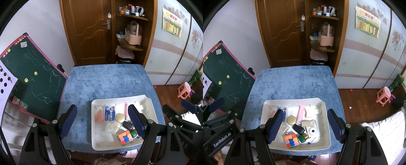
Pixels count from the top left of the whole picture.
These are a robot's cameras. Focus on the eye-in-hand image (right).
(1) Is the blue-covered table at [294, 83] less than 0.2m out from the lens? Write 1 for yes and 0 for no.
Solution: 0
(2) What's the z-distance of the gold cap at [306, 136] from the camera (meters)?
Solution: Around 0.305m.
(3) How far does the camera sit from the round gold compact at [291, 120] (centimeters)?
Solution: Around 36.5cm.
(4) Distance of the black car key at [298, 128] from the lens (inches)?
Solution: Around 13.1in.
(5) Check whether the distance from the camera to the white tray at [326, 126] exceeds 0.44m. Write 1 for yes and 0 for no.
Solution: 0
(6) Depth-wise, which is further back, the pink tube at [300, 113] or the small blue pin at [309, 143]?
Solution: The pink tube.
